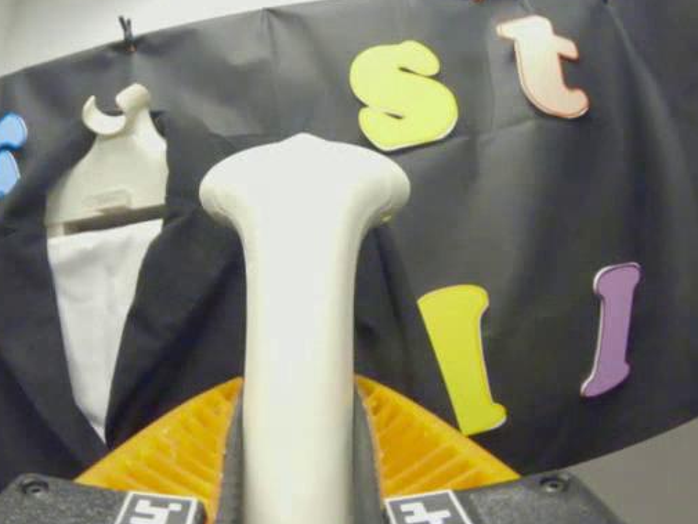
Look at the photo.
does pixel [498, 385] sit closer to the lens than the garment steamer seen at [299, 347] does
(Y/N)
N

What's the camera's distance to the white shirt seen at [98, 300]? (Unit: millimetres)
I'd say 300mm.

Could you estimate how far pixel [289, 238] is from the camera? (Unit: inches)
The depth is 5.7in.

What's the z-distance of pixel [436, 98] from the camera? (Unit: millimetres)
Estimated at 782mm.

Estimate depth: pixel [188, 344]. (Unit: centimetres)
About 27.8cm from the camera.

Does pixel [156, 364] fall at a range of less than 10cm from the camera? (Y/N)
N

